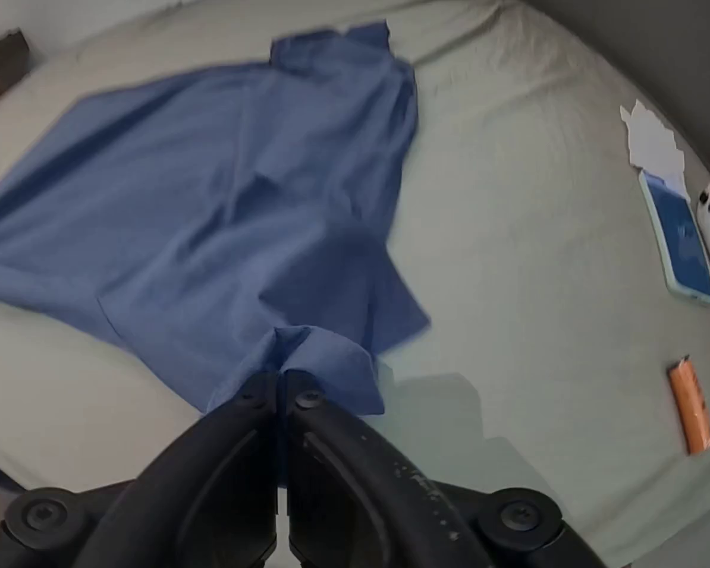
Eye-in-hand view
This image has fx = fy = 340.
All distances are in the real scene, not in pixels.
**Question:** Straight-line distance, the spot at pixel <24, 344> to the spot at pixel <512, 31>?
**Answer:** 0.885 metres

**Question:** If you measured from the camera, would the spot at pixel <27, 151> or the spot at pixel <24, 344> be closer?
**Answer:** the spot at pixel <24, 344>

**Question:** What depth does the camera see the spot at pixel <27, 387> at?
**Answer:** 0.180 metres

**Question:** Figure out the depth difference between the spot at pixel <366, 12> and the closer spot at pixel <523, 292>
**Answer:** 0.352 metres

